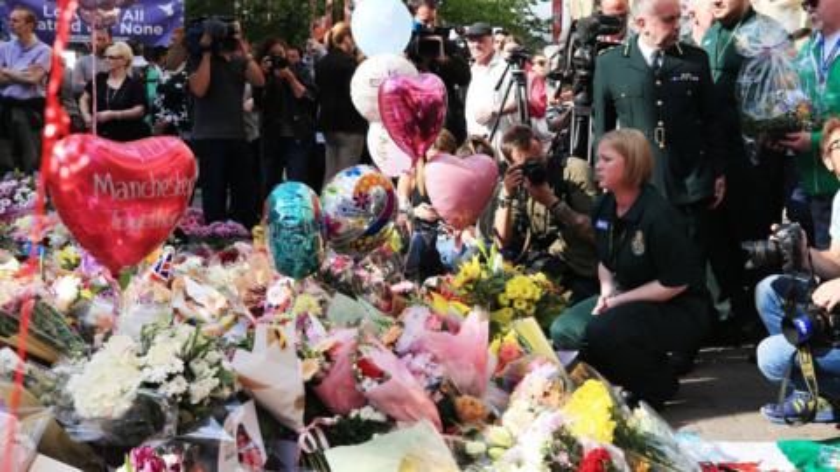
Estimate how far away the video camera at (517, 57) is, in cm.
778.5
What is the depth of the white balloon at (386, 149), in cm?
690.2
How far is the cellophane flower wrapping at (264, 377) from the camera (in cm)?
305.3
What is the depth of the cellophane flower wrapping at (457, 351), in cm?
340.2
